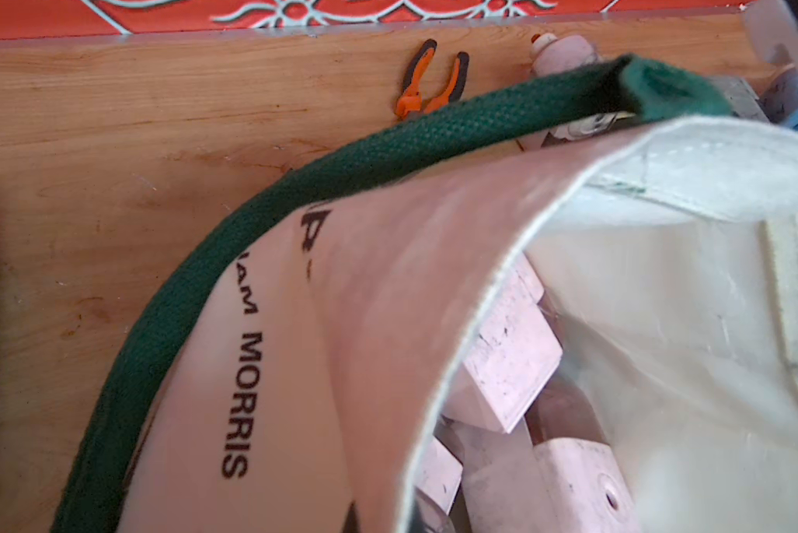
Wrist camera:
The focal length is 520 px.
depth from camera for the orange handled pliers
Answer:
The distance between the lens and the orange handled pliers is 17.5 inches.
